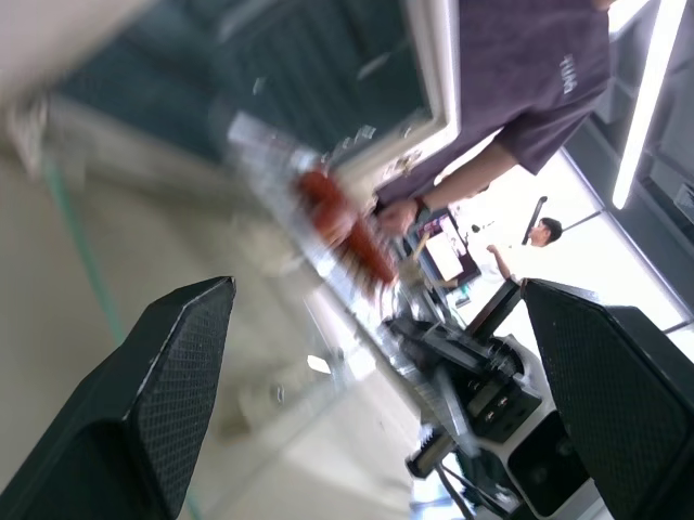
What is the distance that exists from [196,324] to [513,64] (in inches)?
37.47

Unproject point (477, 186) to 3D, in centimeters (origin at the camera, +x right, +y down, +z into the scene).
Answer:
(29.8, -17.2, 97.5)

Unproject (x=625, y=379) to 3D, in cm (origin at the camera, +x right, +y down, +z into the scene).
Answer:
(4.4, 1.9, 6.7)

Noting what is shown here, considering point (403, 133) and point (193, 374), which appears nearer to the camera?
point (193, 374)

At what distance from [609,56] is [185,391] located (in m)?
1.091

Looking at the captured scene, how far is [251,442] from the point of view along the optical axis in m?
0.199

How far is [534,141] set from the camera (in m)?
0.937

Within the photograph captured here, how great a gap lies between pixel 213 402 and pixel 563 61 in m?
1.010

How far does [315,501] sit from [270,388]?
0.207 feet

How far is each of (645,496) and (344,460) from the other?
0.221 meters

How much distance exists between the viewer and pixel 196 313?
0.261 feet

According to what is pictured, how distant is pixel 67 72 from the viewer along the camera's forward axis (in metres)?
0.147

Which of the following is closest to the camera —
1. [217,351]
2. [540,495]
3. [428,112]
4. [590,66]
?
[217,351]

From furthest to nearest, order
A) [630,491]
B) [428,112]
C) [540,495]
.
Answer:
[428,112], [540,495], [630,491]

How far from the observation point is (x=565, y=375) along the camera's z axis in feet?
0.278

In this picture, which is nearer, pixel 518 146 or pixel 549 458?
pixel 549 458

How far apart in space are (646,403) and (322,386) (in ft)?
0.760

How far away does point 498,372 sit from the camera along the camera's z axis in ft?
0.712

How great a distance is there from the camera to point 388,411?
0.364 m

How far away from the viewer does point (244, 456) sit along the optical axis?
19.2 cm

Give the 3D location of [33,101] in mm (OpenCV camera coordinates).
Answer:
(-113, -58, 152)

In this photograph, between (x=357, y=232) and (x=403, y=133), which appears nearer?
(x=357, y=232)

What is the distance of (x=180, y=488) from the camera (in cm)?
7.0
